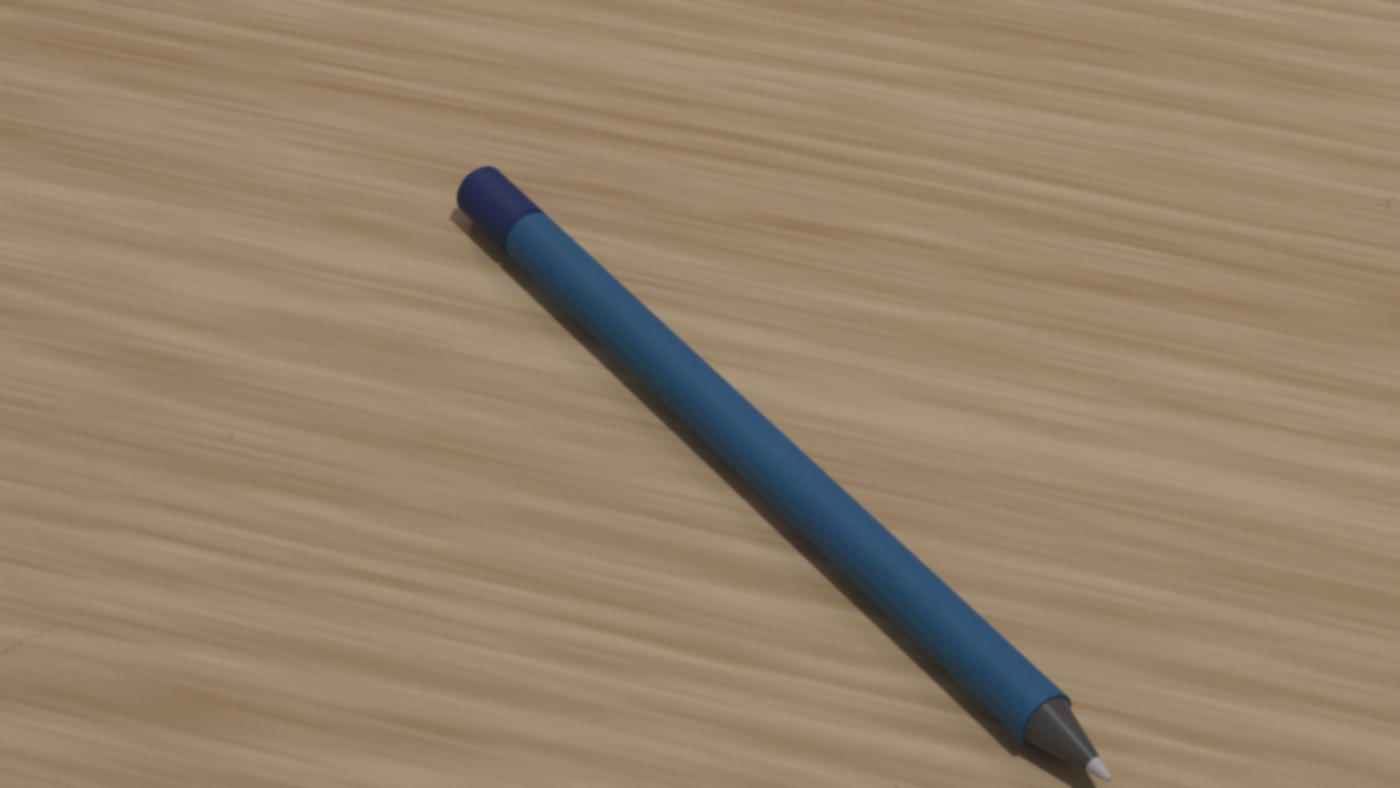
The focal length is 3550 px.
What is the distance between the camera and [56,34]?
54.0 cm

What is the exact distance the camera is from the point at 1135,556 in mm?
452

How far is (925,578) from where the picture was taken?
440 mm

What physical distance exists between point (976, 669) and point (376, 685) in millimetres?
74

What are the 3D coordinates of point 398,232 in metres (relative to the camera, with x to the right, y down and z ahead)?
(-0.043, -0.023, 0.503)

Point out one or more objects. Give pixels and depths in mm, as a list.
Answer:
- pen (782,473): 455 mm

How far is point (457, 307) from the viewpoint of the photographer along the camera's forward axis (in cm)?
49.1

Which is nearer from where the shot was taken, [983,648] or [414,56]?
[983,648]

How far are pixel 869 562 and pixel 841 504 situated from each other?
0.033ft

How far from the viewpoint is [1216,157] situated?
511 mm

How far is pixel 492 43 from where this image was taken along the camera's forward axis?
535 millimetres

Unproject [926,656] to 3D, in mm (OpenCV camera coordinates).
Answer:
(28, 33, 440)

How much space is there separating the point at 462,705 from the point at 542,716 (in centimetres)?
1.0

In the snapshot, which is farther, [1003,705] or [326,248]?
[326,248]

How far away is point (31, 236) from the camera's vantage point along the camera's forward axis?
50.5 centimetres

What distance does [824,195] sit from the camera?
507 mm

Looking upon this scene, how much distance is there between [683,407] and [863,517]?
0.033 meters
